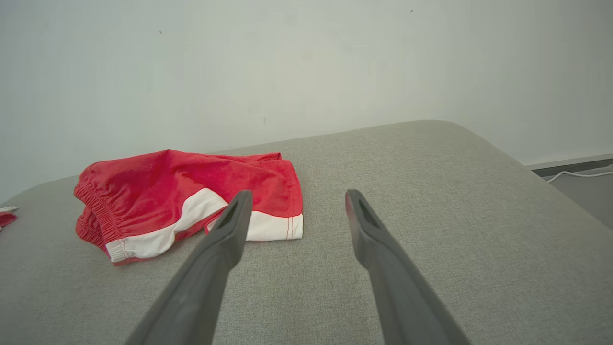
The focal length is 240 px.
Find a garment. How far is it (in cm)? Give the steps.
Position in the image: (182, 191)
Edge pixels: (79, 217), (299, 184)
Apparent span = sqrt((299 - 79)^2 + (217 - 184)^2) = 222 px
Actual span: about 26.5 cm
Depth = focal length * actual span / apparent span = 240 * 26.5 / 222 = 28.6 cm
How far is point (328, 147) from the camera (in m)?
0.428
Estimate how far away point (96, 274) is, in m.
0.258
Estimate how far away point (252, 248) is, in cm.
25.9
